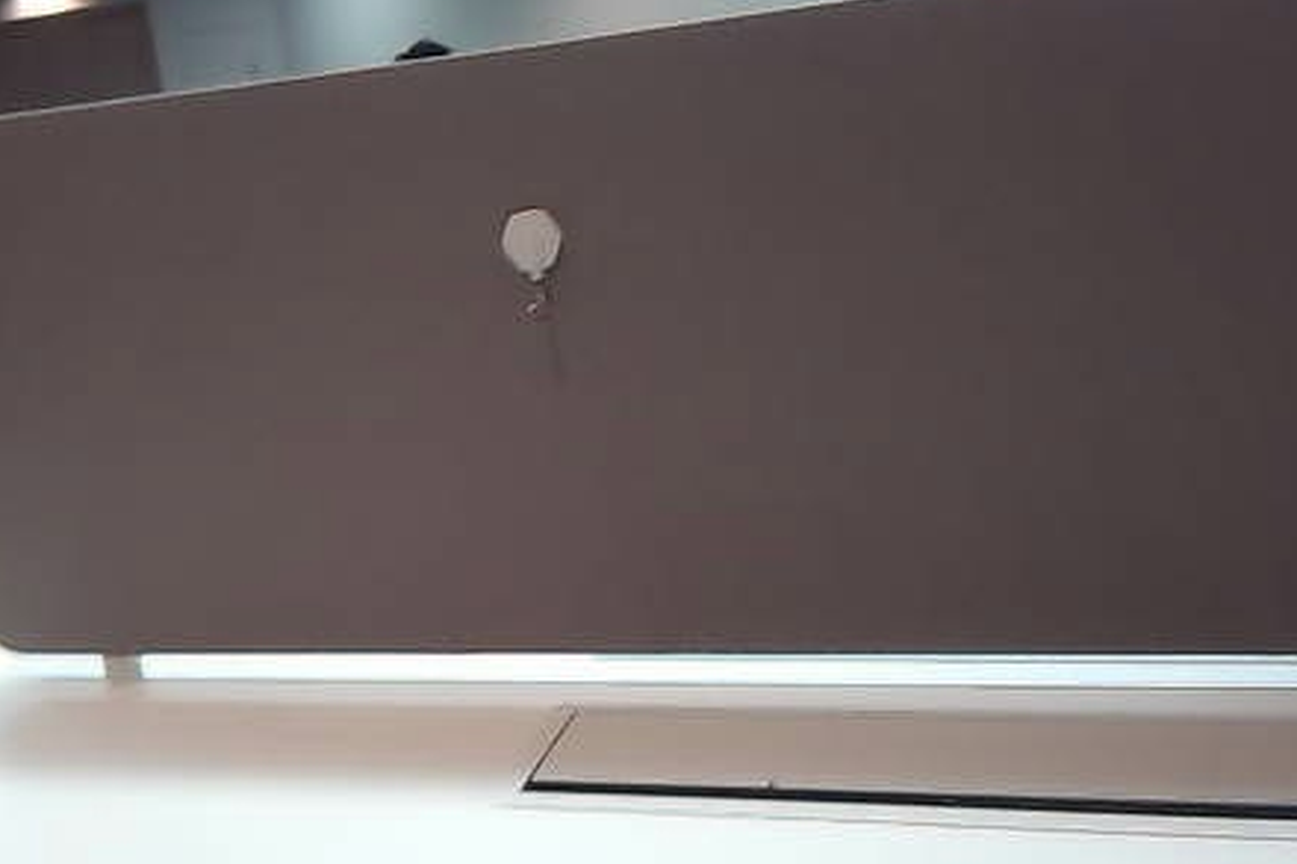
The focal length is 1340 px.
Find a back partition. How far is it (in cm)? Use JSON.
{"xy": [797, 319], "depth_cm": 66.5}
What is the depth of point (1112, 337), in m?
0.63
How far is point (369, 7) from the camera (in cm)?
368.9
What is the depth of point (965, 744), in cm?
65.2
